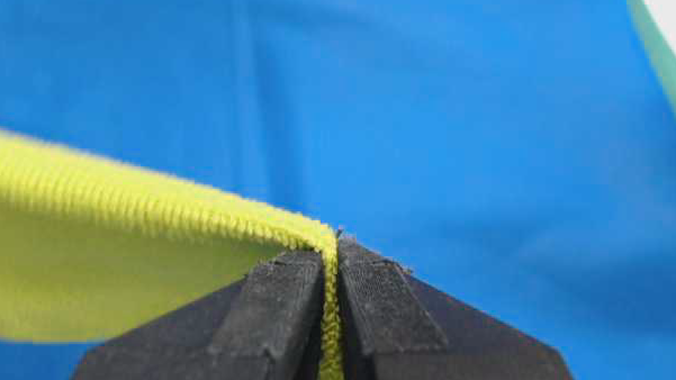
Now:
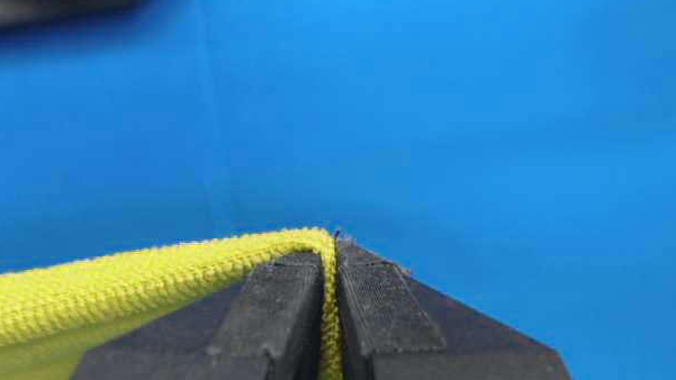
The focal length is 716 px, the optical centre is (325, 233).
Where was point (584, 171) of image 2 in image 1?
[507, 13]
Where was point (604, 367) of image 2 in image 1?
[498, 134]
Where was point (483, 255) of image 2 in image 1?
[427, 56]
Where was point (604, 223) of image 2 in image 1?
[515, 48]
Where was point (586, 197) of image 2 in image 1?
[505, 30]
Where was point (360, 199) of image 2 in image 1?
[345, 8]
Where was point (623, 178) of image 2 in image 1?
[533, 22]
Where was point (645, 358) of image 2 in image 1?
[526, 132]
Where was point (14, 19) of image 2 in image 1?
out of view
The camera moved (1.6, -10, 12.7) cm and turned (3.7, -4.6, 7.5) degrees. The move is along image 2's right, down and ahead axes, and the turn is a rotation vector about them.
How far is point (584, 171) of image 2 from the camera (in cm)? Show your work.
Same point in image 1: (507, 13)
Lens distortion: small
With the camera's turn undone = (507, 13) rotated by (-3.7, 4.6, -7.5) degrees = (538, 33)
Parallax in y = 33 - 171 = -138 px
Pixels from centre = 33 - 233 = -200 px
Depth = (focal length × move down - pixels from centre × move ahead) / parallax = (716 × (-10) - (-200) × 12.7) / (-138) = (-7160 - (-2540)) / (-138) = -4620 / (-138) = 33.5 cm
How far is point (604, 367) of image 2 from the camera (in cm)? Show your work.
Same point in image 1: (498, 134)
Lens distortion: small
With the camera's turn undone = (498, 134) rotated by (-3.7, 4.6, -7.5) degrees = (547, 153)
Parallax in y = 153 - 367 = -214 px
Pixels from centre = 153 - 233 = -80 px
Depth = (focal length × move down - pixels from centre × move ahead) / parallax = (716 × (-10) - (-80) × 12.7) / (-214) = (-7160 - (-1016)) / (-214) = -6144 / (-214) = 28.7 cm
